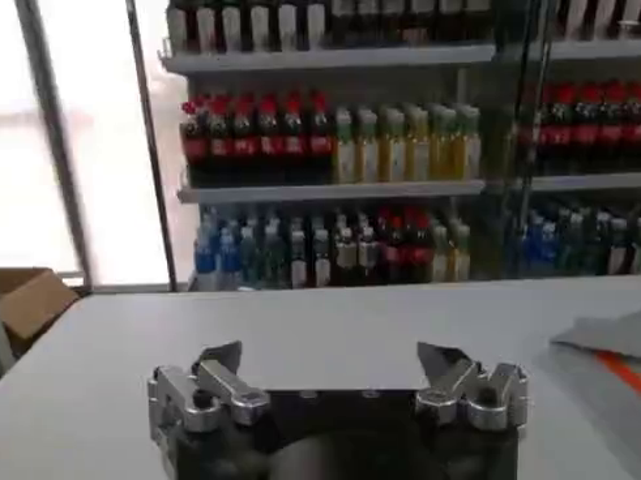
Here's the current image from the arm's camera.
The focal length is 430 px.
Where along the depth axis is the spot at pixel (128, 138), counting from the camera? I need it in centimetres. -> 179.6 centimetres
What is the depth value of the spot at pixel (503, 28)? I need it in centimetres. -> 112.7 centimetres
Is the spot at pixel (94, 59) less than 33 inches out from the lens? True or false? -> False
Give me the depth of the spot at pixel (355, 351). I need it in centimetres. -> 41.2 centimetres
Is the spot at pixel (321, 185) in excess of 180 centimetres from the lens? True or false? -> False
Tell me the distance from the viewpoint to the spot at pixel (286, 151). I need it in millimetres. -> 1209 millimetres
